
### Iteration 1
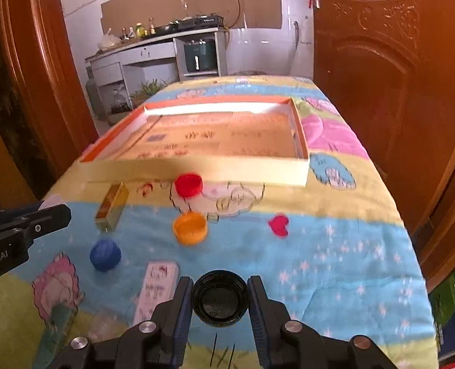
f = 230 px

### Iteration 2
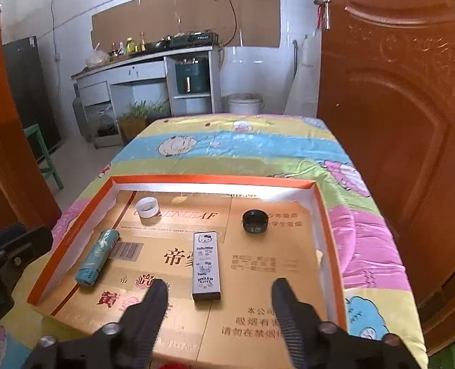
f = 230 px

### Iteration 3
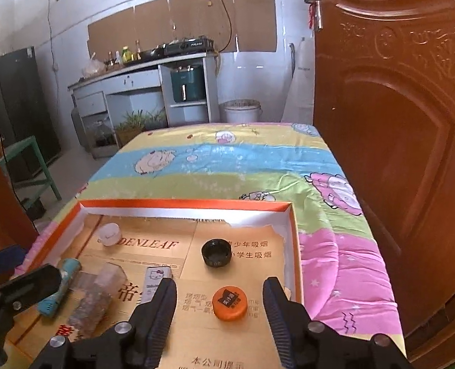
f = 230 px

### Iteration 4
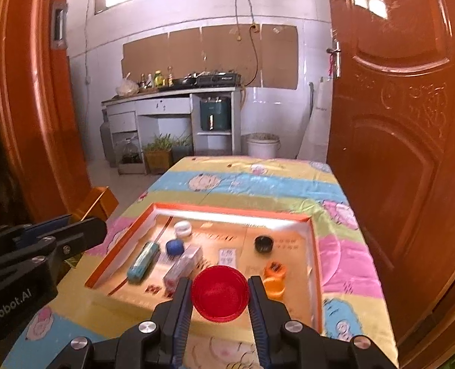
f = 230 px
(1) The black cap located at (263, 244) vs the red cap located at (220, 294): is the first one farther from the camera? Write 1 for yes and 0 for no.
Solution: 1
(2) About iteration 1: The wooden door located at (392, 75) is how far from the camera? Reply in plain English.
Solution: It's roughly 0.491m from the lens.
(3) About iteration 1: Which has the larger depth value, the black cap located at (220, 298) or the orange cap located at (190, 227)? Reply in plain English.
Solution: That would be the orange cap.
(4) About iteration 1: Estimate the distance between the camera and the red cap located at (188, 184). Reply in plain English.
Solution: 0.249m or so.
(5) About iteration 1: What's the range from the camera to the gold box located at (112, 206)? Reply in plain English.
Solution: The gold box located at (112, 206) sits about 0.223m away.
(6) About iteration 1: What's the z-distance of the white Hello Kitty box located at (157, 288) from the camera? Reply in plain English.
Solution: Somewhere near 0.151m.
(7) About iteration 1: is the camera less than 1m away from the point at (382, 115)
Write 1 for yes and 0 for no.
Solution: 1
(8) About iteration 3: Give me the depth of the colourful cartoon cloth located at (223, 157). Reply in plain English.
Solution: Approximately 0.428m.
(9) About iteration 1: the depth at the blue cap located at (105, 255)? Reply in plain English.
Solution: 0.176m.
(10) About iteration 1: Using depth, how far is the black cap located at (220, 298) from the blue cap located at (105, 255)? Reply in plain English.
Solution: I'd say 0.127m.
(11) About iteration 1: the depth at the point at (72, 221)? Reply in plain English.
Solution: 0.231m or so.
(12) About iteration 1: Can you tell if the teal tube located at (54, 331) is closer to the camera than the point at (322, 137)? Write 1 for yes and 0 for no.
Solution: 1
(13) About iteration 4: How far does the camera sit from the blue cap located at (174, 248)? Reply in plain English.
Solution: Close to 0.340m.
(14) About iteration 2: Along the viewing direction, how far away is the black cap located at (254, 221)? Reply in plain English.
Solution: Looks like 0.258m.
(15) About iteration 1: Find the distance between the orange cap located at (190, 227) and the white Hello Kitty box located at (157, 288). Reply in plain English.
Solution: ~0.064m
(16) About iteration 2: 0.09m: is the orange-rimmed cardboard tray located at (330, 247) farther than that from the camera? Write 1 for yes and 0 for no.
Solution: 1
